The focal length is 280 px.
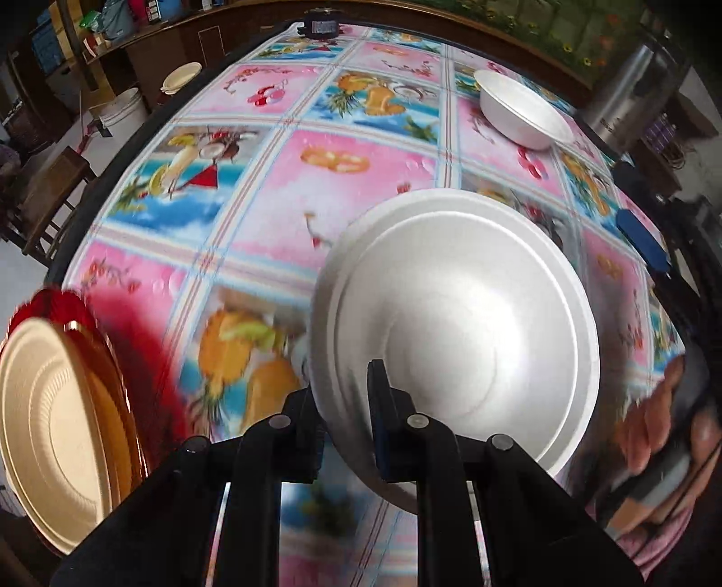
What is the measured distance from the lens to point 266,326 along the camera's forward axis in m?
0.153

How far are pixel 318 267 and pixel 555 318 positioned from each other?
0.144 m

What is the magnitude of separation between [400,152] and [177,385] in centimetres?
23.6

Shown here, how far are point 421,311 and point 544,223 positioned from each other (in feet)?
0.526

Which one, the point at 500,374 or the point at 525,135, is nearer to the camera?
the point at 500,374

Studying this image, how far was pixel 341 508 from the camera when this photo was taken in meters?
0.119

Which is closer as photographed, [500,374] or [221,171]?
[500,374]

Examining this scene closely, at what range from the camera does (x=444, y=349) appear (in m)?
0.146

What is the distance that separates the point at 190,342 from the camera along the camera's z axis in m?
0.146

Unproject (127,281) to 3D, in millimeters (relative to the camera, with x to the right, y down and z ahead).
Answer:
(-161, -10, 156)

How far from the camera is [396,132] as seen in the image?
0.716 feet

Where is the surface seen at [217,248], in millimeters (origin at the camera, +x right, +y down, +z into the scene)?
(-86, -31, 168)

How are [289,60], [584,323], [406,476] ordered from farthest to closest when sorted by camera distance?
[289,60] → [584,323] → [406,476]

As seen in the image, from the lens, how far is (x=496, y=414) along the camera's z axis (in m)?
0.130

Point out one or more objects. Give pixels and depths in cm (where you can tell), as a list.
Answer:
- red plate [54,302]
- beige paper plate [49,428]
- bright fruit-patterned cloth [352,180]: 19.3 cm
- white foam bowl [456,325]: 14.9 cm
- white bucket [121,113]

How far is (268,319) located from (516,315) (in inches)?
5.70

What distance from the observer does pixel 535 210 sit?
200mm

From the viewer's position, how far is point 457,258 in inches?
5.73
